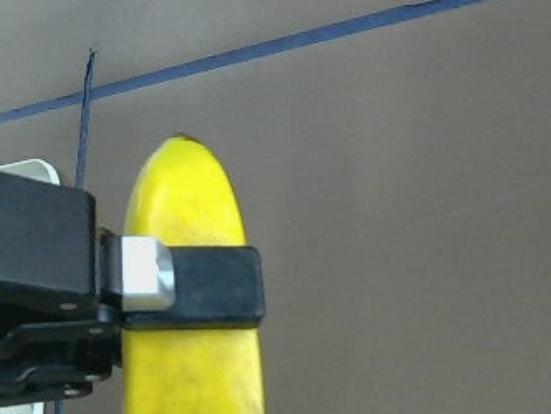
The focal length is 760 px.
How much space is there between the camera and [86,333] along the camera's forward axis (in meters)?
0.20

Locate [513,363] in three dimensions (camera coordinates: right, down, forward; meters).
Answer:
(0.119, 0.079, 0.396)

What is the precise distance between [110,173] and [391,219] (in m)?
0.25

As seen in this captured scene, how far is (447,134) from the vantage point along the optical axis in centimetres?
44.2

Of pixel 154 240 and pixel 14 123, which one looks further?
pixel 14 123

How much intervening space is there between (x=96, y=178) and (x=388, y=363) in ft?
0.97

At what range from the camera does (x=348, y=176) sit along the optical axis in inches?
18.65

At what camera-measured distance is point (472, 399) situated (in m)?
0.40

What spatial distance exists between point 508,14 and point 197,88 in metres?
0.22

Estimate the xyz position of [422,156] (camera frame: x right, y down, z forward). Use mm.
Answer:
(82, -28, 448)

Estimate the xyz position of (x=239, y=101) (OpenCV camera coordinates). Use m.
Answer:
(-0.026, -0.072, 0.537)

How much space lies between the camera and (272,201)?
1.653 feet

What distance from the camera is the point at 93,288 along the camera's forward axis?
0.595 feet

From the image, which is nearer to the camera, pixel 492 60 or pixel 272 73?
pixel 492 60

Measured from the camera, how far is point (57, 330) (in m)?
0.19

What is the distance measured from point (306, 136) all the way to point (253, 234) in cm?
7.2

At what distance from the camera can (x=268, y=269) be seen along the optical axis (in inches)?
19.49

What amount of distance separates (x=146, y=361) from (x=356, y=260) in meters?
0.27

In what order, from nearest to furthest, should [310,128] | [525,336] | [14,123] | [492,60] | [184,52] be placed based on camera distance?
[525,336], [492,60], [310,128], [184,52], [14,123]

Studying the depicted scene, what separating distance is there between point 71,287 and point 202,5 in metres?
0.43

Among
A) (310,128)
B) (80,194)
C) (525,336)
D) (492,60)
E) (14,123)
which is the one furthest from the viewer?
(14,123)

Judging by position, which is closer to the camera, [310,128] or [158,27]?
[310,128]

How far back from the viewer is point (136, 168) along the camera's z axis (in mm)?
587
